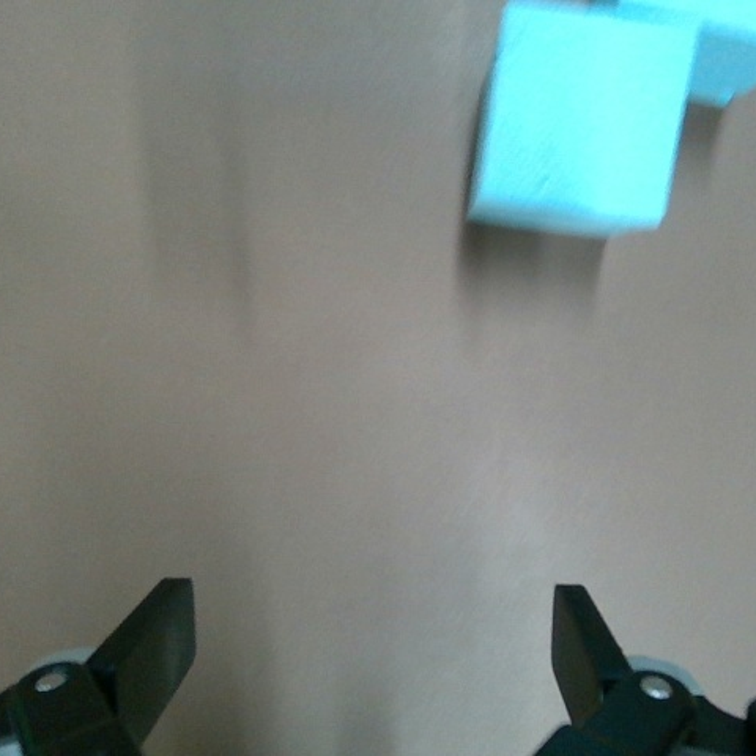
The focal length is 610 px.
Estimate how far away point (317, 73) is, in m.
0.244
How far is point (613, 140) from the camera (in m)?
0.187
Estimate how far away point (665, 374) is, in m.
0.260
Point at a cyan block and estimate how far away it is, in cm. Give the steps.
Location: (588, 82)
Opposite edges: (486, 103), (678, 139)
Apparent size = √((678 − 486)² + (139 − 103)²) = 195 px
True size ≈ 6.0 cm
Depth = focal length × true size ÷ apparent size = 610 × 6.0 ÷ 195 = 18.8 cm
